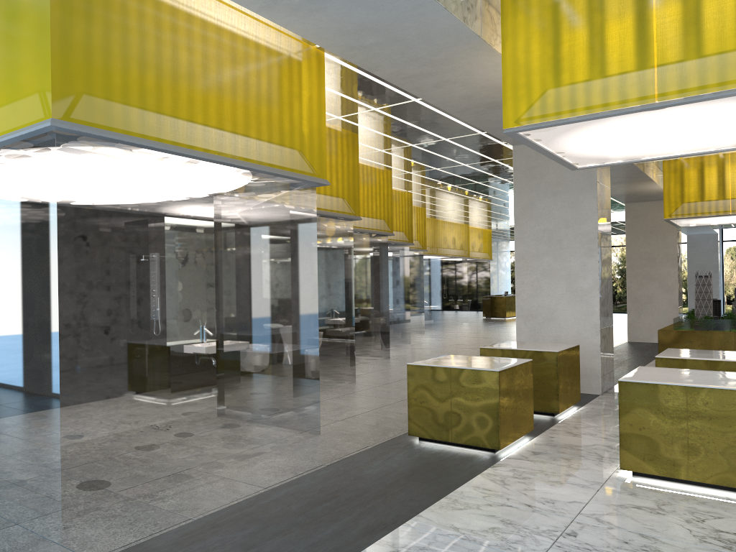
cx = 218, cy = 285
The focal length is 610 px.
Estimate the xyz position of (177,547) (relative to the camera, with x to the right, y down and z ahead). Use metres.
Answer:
(-0.38, 2.32, 5.42)

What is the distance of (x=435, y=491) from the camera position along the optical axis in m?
6.81

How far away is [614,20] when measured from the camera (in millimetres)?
6678

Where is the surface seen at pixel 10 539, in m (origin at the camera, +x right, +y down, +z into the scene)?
(-1.93, 2.34, 5.64)

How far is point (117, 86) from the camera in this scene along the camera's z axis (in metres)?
6.49

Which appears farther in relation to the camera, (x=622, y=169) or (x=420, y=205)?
(x=420, y=205)

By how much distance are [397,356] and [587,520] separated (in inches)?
550

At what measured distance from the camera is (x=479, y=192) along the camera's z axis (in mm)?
23977

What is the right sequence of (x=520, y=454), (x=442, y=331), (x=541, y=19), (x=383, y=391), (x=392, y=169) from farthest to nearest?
(x=442, y=331) → (x=392, y=169) → (x=383, y=391) → (x=520, y=454) → (x=541, y=19)

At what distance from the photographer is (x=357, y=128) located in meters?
14.0

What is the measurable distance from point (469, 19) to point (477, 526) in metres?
5.73

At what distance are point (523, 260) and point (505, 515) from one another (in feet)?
29.1

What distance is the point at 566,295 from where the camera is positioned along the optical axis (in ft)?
42.5

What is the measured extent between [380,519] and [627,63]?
550 cm

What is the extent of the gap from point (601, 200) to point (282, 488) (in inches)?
404

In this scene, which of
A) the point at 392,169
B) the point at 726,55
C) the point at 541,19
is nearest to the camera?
the point at 726,55

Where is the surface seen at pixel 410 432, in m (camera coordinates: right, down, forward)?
(2.77, 2.14, 8.93)

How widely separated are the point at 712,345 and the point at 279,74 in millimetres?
16911

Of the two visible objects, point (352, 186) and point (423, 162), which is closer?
point (352, 186)

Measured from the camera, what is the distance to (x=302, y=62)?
907cm

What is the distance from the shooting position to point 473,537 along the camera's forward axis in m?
5.54

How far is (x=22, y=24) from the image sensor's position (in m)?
6.23

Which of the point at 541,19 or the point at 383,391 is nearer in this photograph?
the point at 541,19
